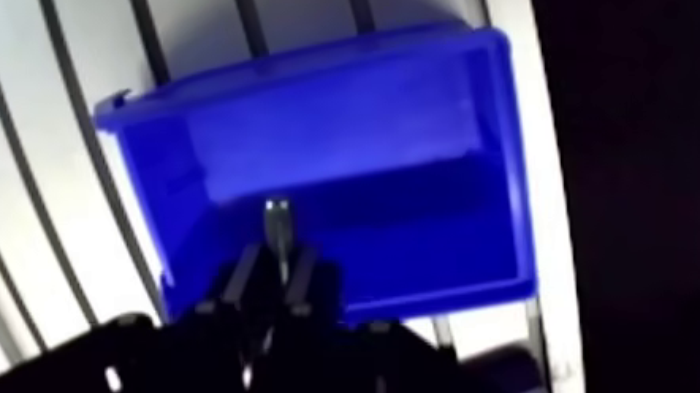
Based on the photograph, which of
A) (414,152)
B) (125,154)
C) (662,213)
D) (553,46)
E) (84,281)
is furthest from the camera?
(662,213)

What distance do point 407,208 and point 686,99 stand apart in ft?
3.738

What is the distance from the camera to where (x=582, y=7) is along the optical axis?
1107mm

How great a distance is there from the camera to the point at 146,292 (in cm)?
32.6

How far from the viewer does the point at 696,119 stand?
3.853 feet

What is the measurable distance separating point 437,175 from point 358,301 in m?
0.078

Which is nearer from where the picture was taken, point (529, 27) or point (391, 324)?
point (391, 324)

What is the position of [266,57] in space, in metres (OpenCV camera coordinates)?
(-0.037, -0.061, 0.263)

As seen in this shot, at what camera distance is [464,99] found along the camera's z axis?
268mm

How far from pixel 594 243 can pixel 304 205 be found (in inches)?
45.47

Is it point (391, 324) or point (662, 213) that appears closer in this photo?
point (391, 324)

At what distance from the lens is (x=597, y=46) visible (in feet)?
3.720

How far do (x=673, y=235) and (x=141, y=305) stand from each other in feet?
4.233

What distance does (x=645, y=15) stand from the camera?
110.2 cm

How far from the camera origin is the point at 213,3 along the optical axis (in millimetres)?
263

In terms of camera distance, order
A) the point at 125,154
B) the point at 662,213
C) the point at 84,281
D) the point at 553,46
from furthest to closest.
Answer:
the point at 662,213
the point at 553,46
the point at 84,281
the point at 125,154

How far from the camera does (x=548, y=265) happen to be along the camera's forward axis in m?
0.300

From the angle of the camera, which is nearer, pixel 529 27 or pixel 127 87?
pixel 529 27

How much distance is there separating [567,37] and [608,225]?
43.7 cm

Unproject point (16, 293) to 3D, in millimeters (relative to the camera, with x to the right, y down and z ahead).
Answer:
(-212, 60, 340)

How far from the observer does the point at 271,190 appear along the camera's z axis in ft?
0.961

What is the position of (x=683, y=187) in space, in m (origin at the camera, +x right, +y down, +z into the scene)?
(0.757, -0.022, 1.235)

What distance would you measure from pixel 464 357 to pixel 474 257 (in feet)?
0.331
